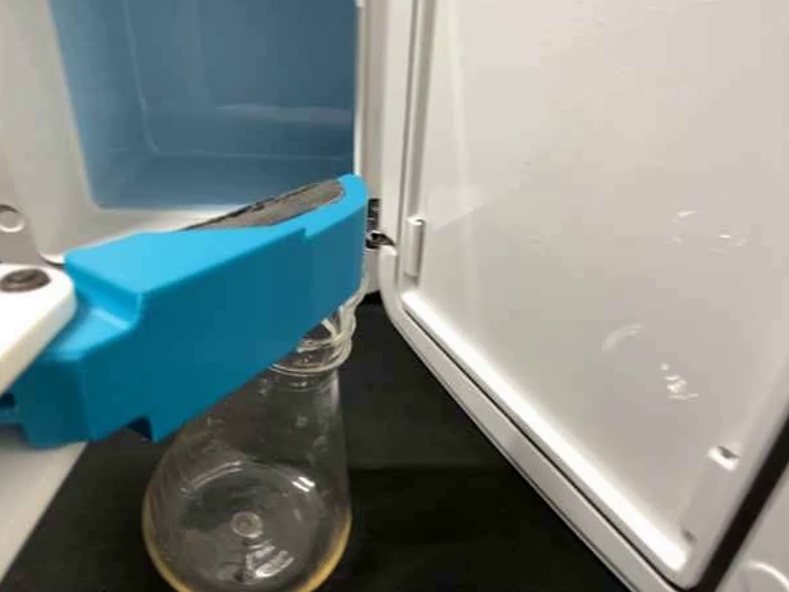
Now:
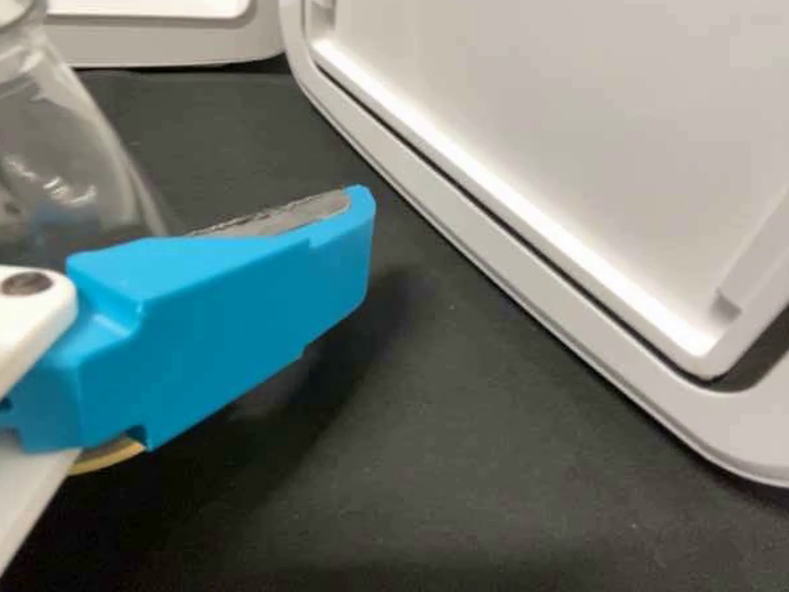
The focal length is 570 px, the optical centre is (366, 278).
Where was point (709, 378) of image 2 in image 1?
[685, 588]
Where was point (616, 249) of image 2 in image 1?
[616, 479]
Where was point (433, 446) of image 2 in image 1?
out of view
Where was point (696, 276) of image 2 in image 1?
[667, 508]
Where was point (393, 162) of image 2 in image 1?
[459, 387]
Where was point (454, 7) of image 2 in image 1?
[499, 296]
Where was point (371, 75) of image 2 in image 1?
[443, 322]
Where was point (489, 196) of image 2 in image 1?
[528, 426]
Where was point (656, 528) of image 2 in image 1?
out of view
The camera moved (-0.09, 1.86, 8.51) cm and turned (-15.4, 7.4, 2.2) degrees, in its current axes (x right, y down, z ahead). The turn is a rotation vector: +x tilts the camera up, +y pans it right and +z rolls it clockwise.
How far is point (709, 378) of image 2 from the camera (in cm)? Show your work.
In image 1: (685, 588)
Lens distortion: small
Corrected for the turn = (685, 588) rotated by (15.4, -7.4, -2.2) degrees = (577, 391)
Disparity in x = 577 − 709 = -132 px
Pixels from centre = 577 − 366 = 211 px
Depth = (focal length × move right − pixels from centre × move ahead) ÷ disparity = (570 × (-0.09) − 211 × 8.51) ÷ (-132) = (-51.3 − 1795.61) ÷ (-132) = -1846.91 ÷ (-132) = 14.0 cm
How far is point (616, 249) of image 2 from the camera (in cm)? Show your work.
In image 1: (616, 479)
Lens distortion: small
Corrected for the turn = (616, 479) rotated by (15.4, -7.4, -2.2) degrees = (526, 306)
Disparity in x = 526 − 616 = -90 px
Pixels from centre = 526 − 366 = 160 px
Depth = (focal length × move right − pixels from centre × move ahead) ÷ disparity = (570 × (-0.09) − 160 × 8.51) ÷ (-90) = (-51.3 − 1361.6) ÷ (-90) = -1412.9 ÷ (-90) = 15.7 cm
